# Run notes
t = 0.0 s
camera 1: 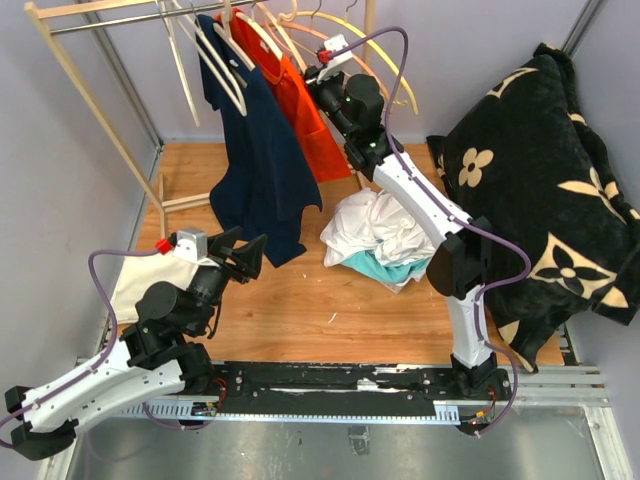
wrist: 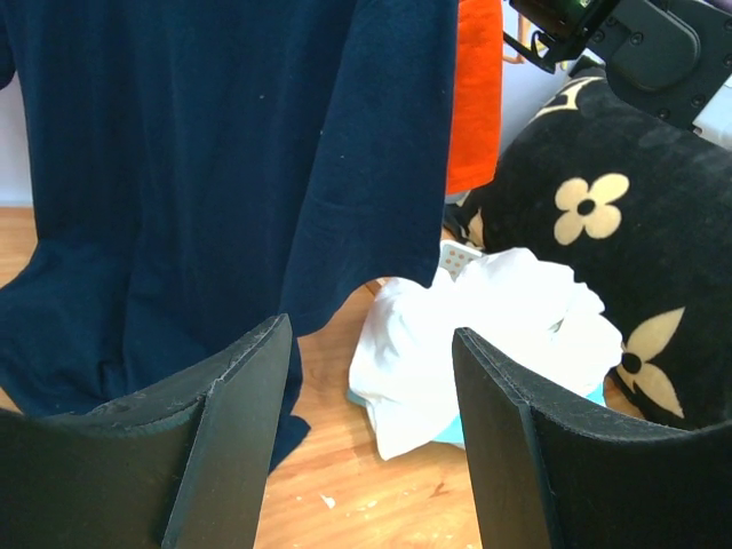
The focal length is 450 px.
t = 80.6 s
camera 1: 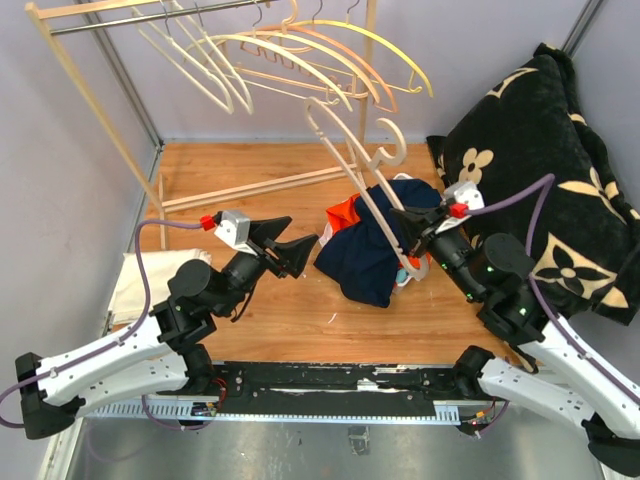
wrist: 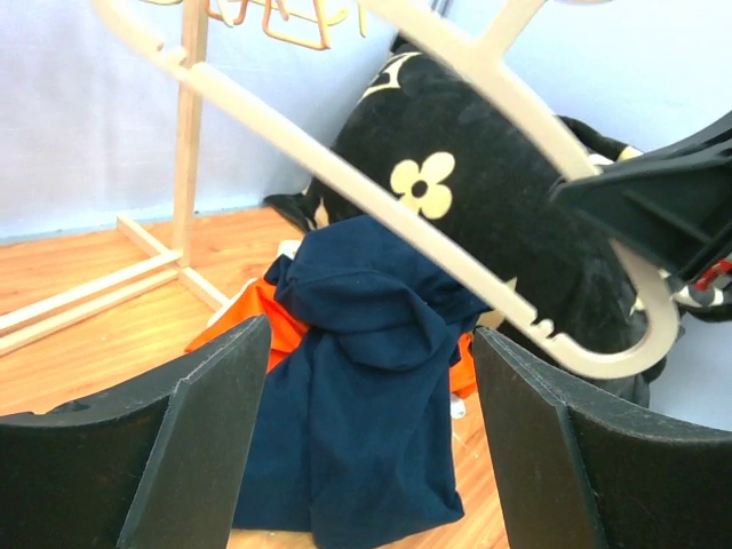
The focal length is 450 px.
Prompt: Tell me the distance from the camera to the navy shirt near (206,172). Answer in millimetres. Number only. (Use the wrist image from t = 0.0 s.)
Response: 341

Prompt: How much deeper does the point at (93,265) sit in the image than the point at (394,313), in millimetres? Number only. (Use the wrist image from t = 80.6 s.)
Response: 217

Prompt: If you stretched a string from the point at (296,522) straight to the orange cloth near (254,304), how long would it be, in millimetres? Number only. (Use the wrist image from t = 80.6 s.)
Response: 198

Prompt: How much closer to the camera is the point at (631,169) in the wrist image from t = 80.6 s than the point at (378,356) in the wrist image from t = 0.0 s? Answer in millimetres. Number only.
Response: 234

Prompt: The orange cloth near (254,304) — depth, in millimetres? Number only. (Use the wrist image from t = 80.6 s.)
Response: 397

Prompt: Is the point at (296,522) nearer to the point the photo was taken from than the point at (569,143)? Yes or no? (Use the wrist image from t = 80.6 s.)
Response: No.

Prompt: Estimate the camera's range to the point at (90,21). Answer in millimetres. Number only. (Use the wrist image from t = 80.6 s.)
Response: 518

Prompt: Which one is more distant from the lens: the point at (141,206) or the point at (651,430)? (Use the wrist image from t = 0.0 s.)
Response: point at (141,206)

